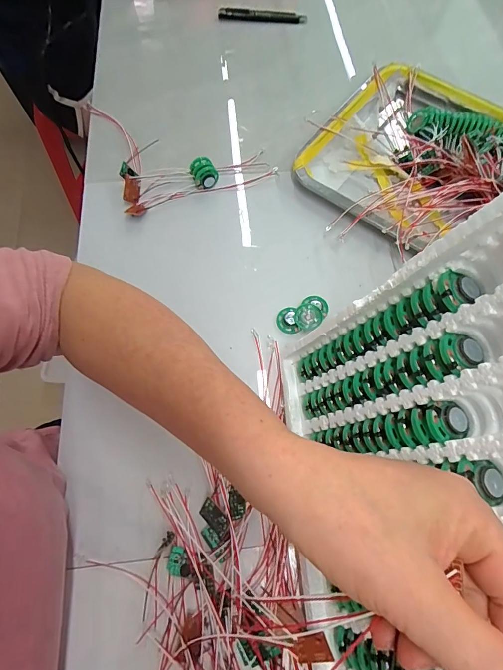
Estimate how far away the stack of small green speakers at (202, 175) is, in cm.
43.2
